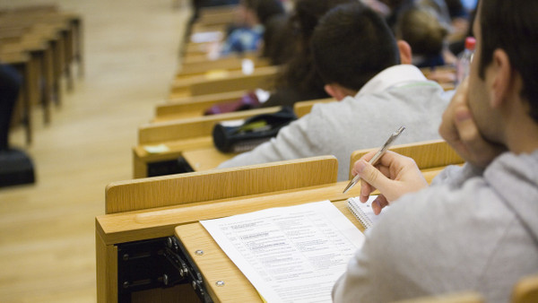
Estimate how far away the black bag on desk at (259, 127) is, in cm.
222.3
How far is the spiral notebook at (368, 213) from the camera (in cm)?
134.6
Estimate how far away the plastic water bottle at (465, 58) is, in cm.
247.9
